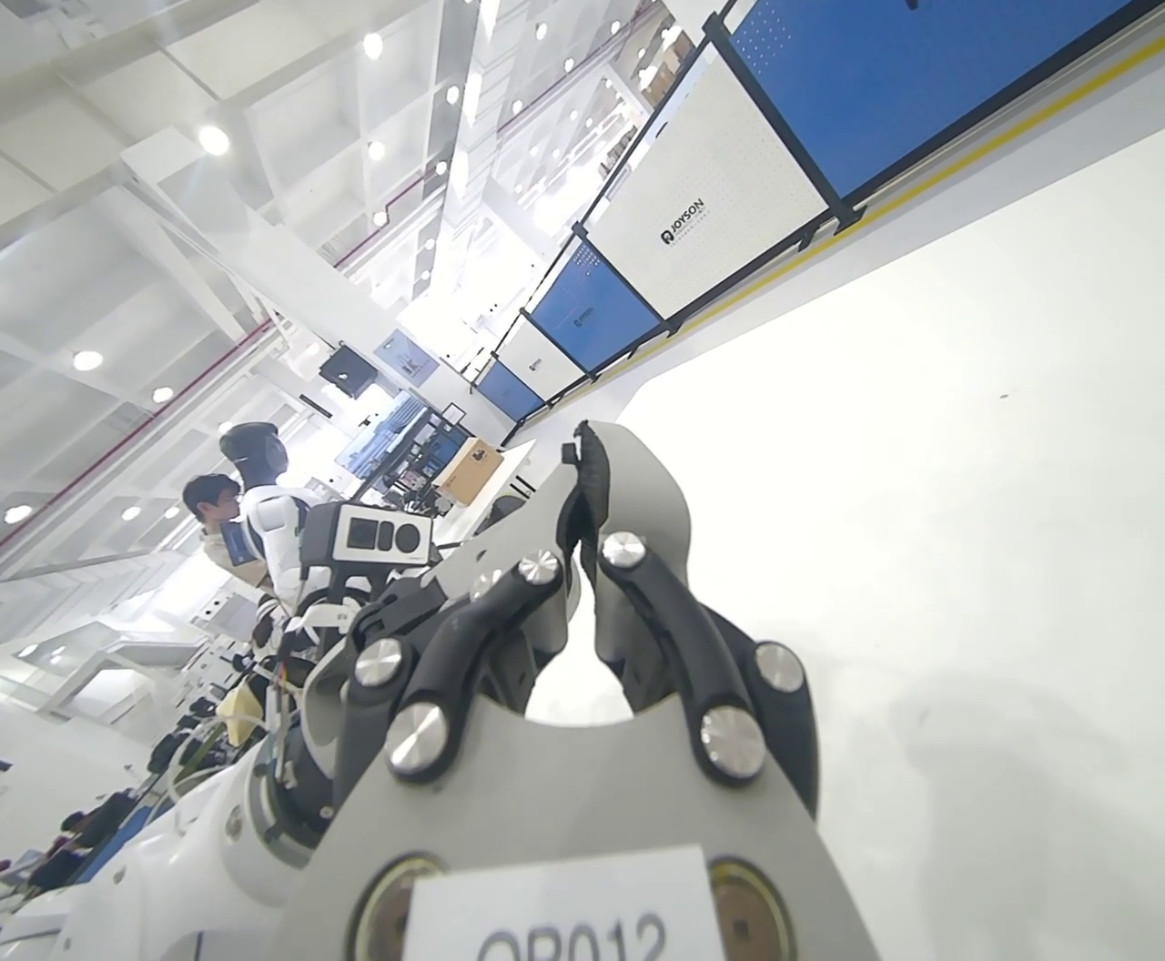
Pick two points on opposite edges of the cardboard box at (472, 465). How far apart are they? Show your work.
Actual size ~ 26.3 cm
Endpoints: (448, 496), (489, 445)
Apparent size = sqrt((489 - 448)**2 + (496 - 445)**2) = 65 px
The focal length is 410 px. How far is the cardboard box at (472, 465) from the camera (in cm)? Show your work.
Depth = focal length * actual size / apparent size = 410 * 26.3 / 65 = 165.9 cm
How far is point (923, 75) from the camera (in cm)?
144.2
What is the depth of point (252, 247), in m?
3.033
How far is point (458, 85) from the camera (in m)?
4.139
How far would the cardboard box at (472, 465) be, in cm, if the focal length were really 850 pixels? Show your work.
Depth = focal length * actual size / apparent size = 850 * 26.3 / 65 = 343.9 cm
